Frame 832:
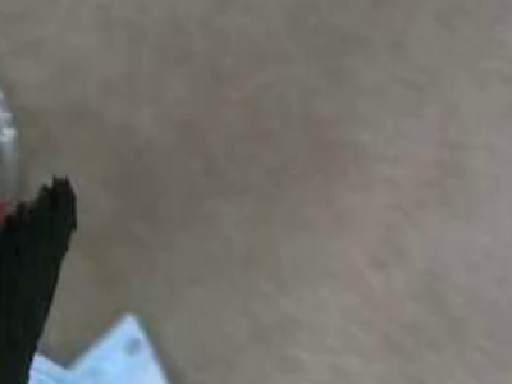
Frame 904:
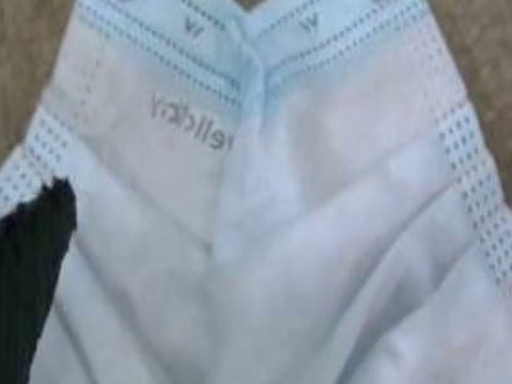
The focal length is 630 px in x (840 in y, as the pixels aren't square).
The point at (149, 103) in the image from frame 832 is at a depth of 0.309 m.
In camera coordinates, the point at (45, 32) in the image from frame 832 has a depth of 0.316 m.
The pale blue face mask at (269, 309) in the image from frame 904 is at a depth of 0.114 m.
